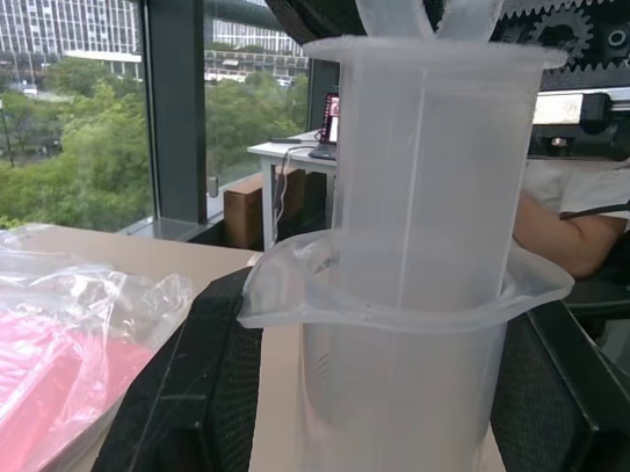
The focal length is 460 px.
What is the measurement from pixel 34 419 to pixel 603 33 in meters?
0.328

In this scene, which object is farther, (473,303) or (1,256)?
(1,256)

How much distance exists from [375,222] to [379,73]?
21 millimetres

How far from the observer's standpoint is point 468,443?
0.258 feet

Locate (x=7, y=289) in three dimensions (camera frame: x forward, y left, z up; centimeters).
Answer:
(39.3, 26.5, -4.6)

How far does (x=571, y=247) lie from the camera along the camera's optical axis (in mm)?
827

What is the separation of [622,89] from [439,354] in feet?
0.227

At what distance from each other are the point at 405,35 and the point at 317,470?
0.079 meters

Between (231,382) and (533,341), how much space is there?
0.152 ft

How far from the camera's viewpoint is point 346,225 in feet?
0.237

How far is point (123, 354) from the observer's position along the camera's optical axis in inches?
13.40

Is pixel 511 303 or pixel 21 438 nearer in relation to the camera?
pixel 511 303

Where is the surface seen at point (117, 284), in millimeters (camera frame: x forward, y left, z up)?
(386, 166, -41)

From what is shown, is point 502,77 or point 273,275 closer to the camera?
point 502,77

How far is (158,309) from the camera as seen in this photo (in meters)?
0.385

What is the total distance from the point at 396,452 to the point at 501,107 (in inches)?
2.38

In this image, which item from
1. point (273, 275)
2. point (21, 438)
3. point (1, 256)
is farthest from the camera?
point (1, 256)

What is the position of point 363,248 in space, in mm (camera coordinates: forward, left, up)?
(71, -8, -2)

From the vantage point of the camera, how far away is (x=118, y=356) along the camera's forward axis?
338mm

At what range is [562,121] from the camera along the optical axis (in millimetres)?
98

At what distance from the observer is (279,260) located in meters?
0.085

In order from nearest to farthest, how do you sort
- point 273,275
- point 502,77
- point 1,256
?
point 502,77
point 273,275
point 1,256

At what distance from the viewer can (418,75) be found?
6.2 cm
